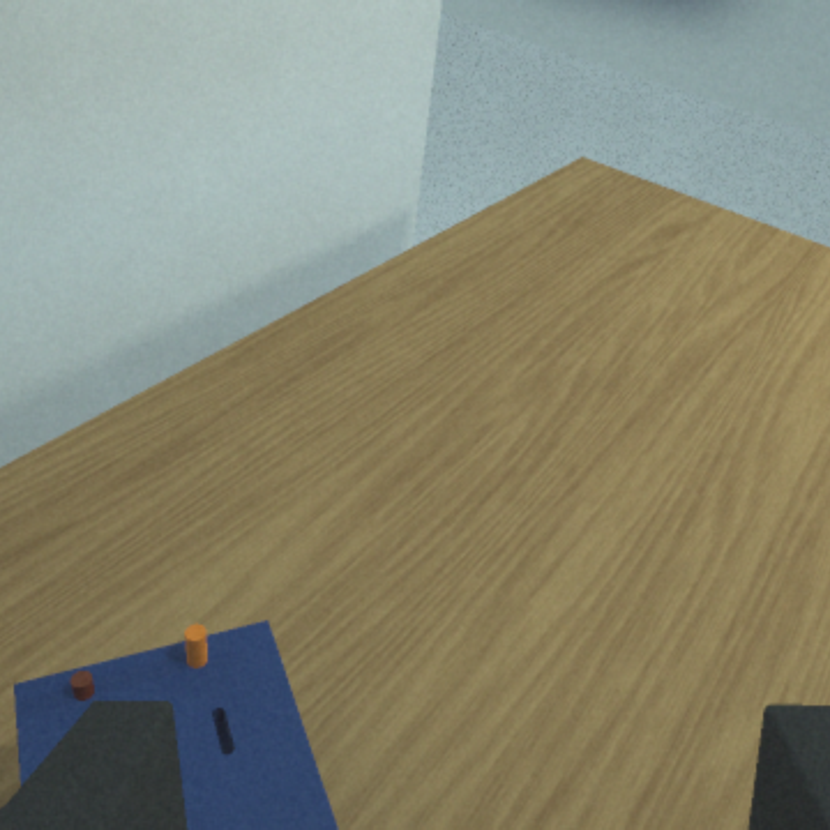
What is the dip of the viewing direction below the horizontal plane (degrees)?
38°

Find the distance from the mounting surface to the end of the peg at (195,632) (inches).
0.7 inches

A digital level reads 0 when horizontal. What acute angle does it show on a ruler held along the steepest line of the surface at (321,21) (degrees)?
90°

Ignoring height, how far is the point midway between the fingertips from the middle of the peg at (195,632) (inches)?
6.9 inches

